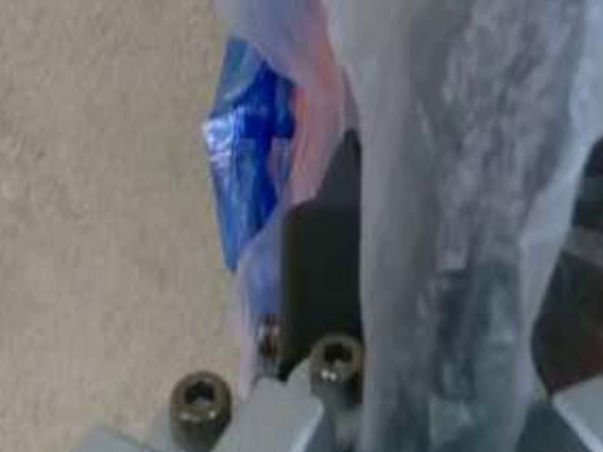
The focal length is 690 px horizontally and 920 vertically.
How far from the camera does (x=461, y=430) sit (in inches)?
3.37

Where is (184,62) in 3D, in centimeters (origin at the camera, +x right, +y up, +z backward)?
(-7.8, 8.2, -45.8)

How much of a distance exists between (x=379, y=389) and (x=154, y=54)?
1.284 ft

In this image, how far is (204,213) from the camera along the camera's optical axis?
1.526 feet

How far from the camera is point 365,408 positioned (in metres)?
0.093

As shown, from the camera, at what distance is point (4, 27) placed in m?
0.422

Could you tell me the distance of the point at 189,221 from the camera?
464 millimetres

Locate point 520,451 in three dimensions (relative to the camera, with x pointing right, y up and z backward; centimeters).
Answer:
(3.0, -2.3, -9.5)

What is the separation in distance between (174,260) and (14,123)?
0.389ft

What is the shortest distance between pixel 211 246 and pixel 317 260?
357 mm

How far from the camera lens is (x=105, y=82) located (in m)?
0.444

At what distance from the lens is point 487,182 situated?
3.25 inches

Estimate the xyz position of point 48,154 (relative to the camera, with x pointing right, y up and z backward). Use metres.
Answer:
(-0.160, 0.034, -0.436)

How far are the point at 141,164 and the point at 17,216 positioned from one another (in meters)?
0.080

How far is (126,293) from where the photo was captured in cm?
45.6

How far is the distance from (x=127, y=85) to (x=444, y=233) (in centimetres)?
39.5

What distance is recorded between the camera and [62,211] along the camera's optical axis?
44.2 centimetres
